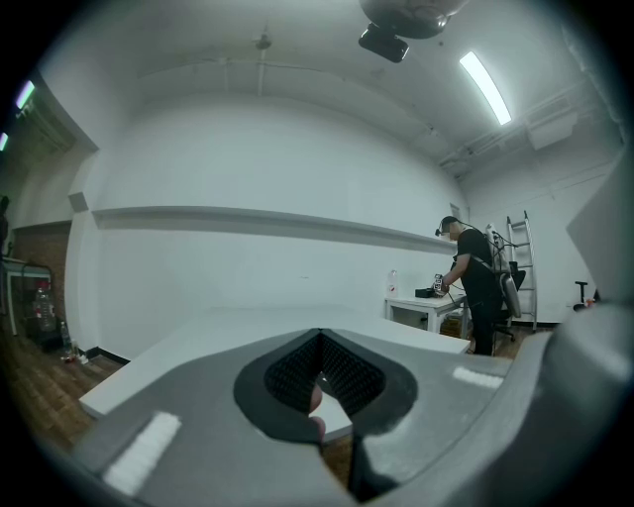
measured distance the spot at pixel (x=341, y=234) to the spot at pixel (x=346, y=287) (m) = 0.49
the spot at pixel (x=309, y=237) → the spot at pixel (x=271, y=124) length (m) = 1.19
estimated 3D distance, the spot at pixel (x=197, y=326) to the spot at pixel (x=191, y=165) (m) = 1.20
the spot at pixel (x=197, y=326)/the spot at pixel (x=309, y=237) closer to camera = spot at pixel (x=197, y=326)
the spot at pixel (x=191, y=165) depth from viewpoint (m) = 0.89
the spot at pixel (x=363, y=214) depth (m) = 1.31
